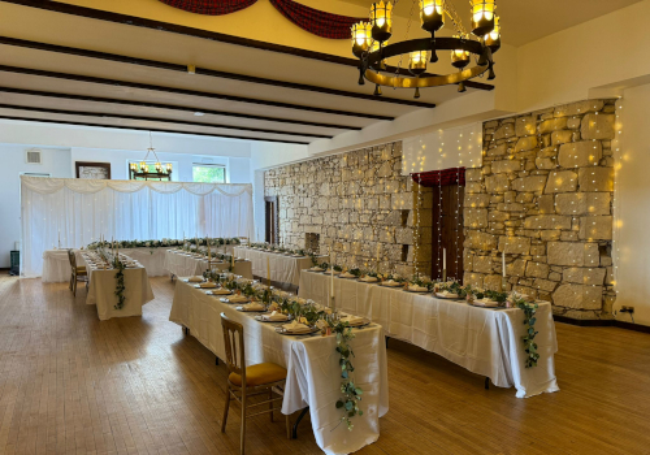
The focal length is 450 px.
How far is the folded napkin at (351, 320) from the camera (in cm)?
383.0
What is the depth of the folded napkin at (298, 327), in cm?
361.7
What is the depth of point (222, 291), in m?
5.27
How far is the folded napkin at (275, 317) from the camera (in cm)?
406.2
